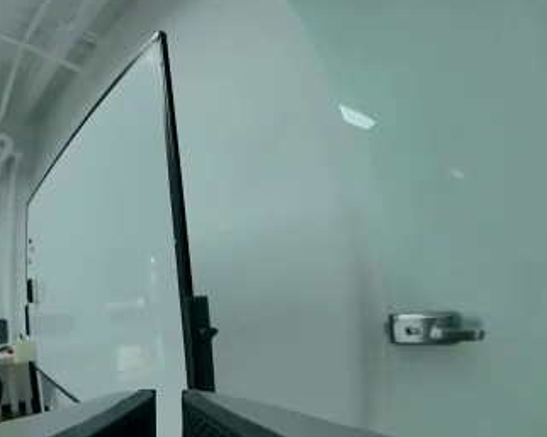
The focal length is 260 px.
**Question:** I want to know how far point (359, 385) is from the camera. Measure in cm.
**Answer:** 64.2 cm

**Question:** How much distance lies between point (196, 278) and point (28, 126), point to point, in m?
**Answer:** 3.004 m

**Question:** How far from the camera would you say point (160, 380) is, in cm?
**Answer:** 34.3 cm

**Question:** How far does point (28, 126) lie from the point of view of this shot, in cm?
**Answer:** 203.9 cm

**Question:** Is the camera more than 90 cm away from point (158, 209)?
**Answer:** No

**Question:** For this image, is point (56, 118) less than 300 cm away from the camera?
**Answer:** Yes

